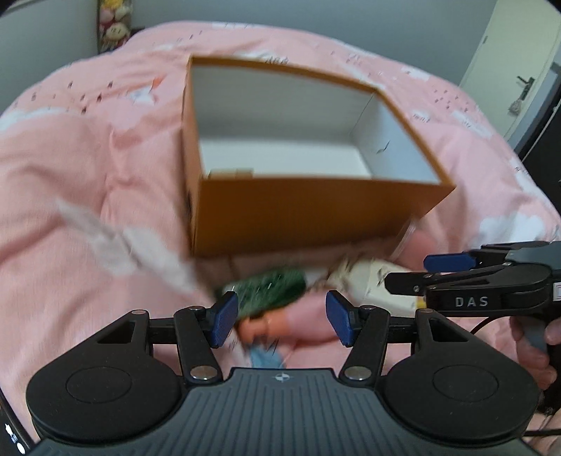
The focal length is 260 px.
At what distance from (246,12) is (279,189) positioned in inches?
80.76

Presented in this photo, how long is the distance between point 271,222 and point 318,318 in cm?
9.5

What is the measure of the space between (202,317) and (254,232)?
133 mm

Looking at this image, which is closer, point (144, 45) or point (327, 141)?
point (327, 141)

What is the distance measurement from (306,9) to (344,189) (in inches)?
81.18

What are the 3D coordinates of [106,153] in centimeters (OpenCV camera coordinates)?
(-22.2, -10.2, 26.3)

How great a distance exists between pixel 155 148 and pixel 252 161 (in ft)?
0.431

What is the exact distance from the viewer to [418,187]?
24.2 centimetres

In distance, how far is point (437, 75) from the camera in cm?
184.9

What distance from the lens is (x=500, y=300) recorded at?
107 mm

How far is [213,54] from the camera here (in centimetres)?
51.4

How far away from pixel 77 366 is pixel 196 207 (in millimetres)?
145

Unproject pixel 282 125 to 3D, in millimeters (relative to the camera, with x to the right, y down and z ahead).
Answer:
(-1, -173, 392)

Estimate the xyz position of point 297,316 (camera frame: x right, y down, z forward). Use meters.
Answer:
(0.013, 0.073, 0.223)

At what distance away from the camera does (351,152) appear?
0.426m

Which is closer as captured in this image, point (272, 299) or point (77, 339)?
point (77, 339)

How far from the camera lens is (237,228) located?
21.2 centimetres

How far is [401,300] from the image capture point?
239 millimetres

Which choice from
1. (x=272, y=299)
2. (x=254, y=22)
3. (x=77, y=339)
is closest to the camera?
(x=77, y=339)

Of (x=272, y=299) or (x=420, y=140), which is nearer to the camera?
(x=272, y=299)

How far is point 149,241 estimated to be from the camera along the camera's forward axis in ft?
0.680

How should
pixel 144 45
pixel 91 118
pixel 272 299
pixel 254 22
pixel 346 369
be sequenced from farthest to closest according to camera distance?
pixel 254 22
pixel 144 45
pixel 91 118
pixel 272 299
pixel 346 369

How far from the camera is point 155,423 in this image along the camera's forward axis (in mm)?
39
